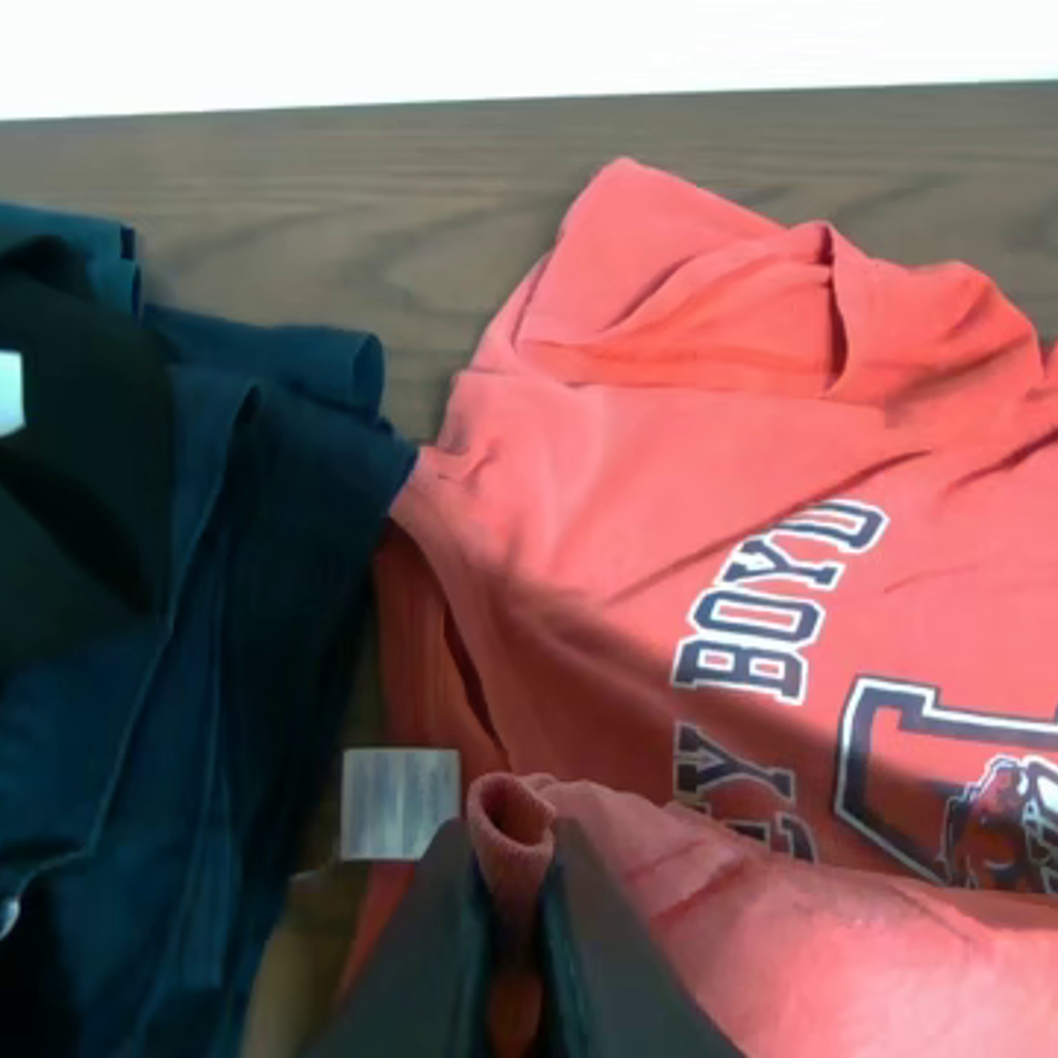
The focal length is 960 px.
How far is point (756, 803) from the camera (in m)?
0.307
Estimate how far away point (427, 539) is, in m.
0.316
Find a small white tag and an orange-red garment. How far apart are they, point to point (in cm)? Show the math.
Small white tag: pixel (401, 797), depth: about 28.3 cm
Orange-red garment: pixel (950, 598), depth: about 35.2 cm
Gap in the image plane: about 20.3 cm
Depth gap = 35.2 - 28.3 = 6.9 cm
Distance = sqrt(gap in the image plane^2 + depth gap^2) = sqrt(20.3^2 + 6.9^2) = 21.4 cm
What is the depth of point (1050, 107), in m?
0.495
